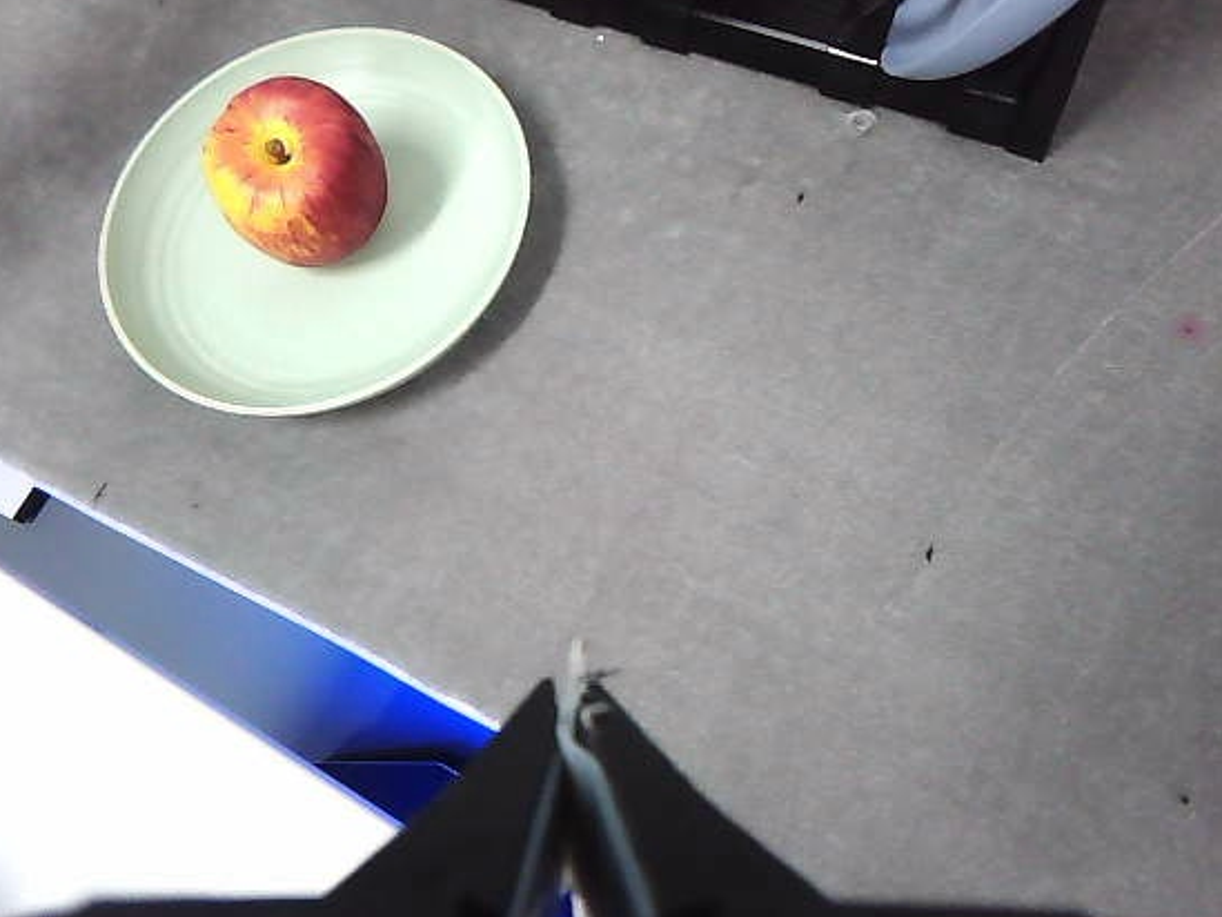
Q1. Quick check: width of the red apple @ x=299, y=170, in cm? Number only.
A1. 6.9

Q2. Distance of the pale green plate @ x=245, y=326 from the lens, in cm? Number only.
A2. 45.5

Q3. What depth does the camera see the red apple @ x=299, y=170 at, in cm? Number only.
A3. 40.2

